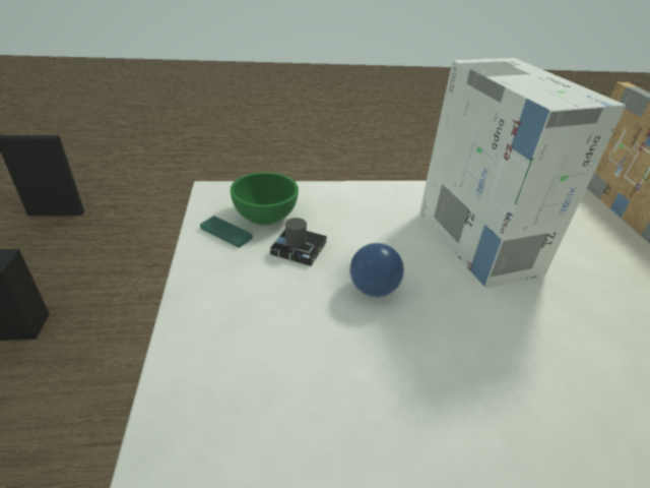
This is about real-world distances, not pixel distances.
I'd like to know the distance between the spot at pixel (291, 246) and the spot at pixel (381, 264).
6 inches
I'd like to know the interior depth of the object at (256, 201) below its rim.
2 inches
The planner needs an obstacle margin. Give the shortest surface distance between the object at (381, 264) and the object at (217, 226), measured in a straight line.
6 inches
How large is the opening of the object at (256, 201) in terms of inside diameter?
4 inches
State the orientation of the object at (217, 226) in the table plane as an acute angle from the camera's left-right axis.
34°
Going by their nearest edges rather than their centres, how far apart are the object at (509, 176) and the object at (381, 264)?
4 inches
